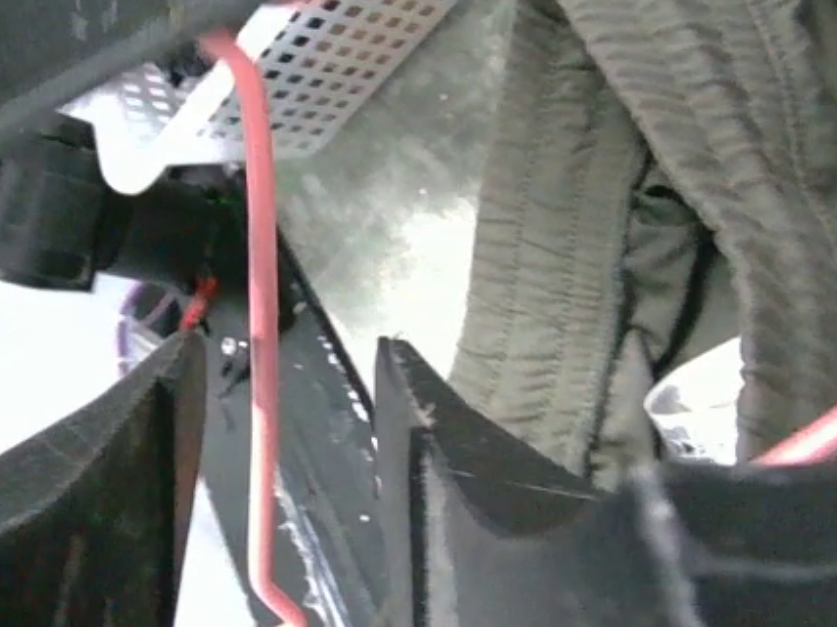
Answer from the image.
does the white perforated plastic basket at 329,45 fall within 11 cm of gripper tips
No

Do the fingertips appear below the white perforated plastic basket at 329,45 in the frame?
Yes

